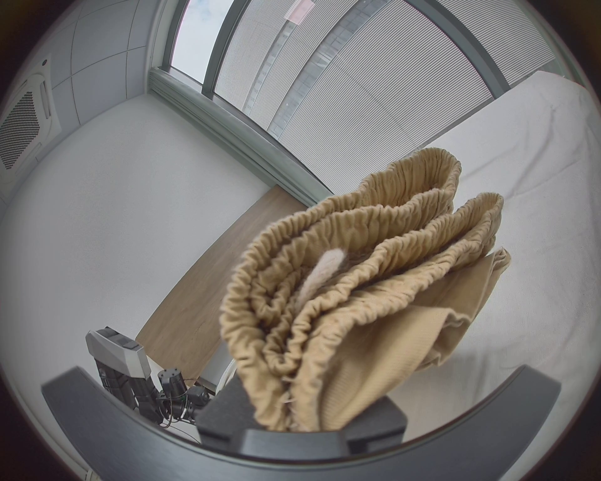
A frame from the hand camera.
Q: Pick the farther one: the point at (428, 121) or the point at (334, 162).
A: point at (334, 162)
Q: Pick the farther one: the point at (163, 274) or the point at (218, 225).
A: point at (218, 225)
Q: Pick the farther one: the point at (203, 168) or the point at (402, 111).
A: point at (203, 168)
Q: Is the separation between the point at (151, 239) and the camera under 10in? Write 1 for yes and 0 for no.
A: 0
